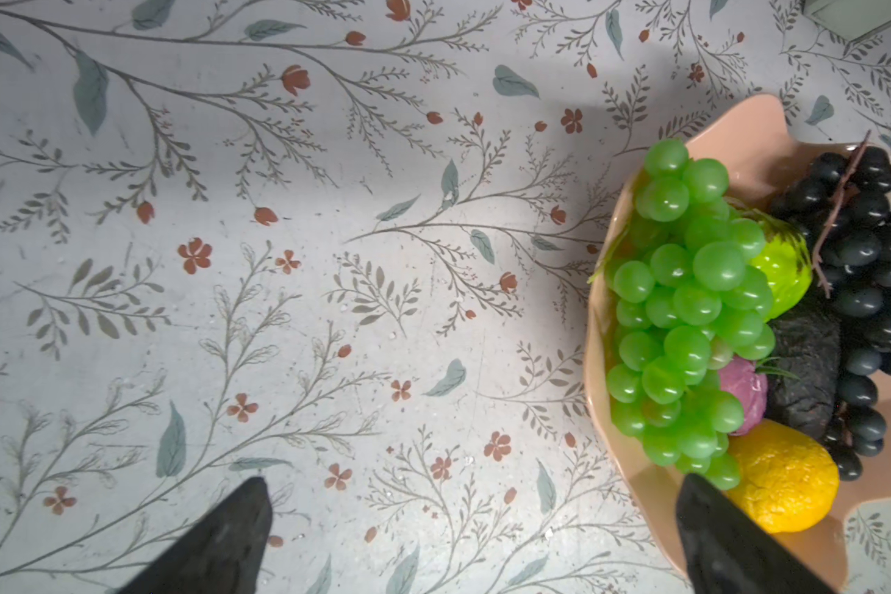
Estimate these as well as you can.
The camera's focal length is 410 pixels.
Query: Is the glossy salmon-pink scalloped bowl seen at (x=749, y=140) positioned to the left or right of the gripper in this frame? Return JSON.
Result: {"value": "right"}
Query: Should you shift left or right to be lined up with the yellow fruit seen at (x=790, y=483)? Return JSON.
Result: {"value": "right"}
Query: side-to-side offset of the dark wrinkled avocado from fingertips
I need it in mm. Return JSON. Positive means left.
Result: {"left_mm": -195}
